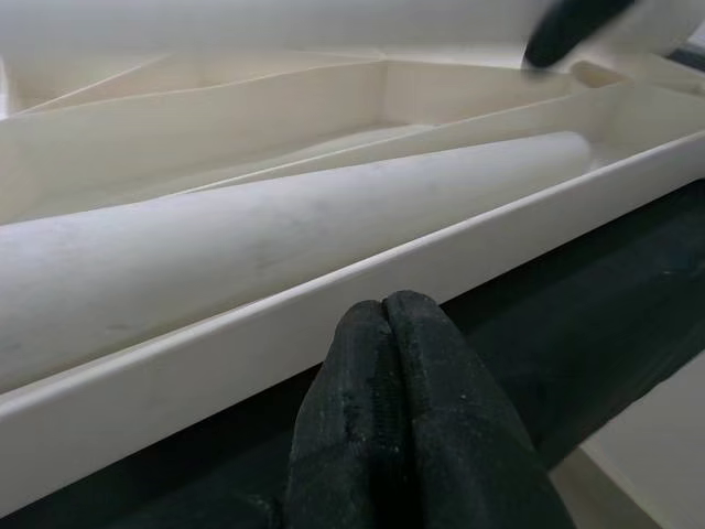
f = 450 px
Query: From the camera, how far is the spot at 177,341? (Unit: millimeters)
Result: I'd say 91 mm.
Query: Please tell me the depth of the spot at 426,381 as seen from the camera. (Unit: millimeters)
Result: Its depth is about 65 mm.
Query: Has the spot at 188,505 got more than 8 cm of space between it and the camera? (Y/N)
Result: Y
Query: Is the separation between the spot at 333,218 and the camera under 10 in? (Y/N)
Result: Y
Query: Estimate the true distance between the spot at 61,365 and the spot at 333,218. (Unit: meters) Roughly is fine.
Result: Somewhere around 0.08 m.
